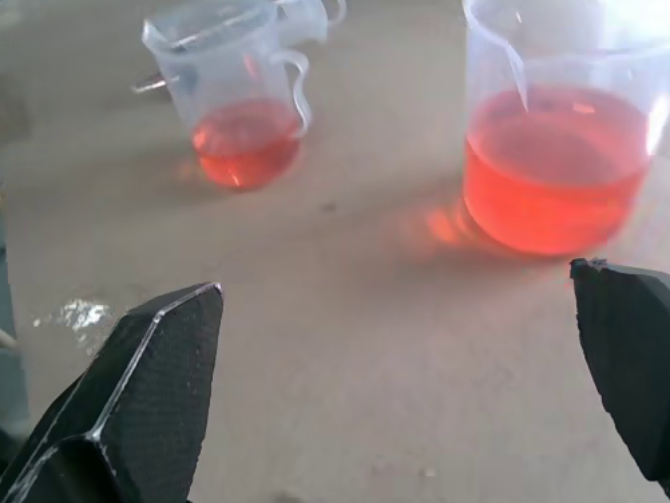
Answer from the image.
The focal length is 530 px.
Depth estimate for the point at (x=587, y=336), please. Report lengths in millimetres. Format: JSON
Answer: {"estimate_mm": 96}
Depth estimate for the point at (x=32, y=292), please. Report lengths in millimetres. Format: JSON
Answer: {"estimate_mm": 290}
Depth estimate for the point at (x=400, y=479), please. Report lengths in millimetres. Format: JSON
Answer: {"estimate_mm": 189}
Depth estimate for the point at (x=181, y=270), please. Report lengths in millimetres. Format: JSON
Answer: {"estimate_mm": 285}
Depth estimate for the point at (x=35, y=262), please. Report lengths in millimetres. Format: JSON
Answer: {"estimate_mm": 305}
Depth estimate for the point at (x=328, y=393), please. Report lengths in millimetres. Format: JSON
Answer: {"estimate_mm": 218}
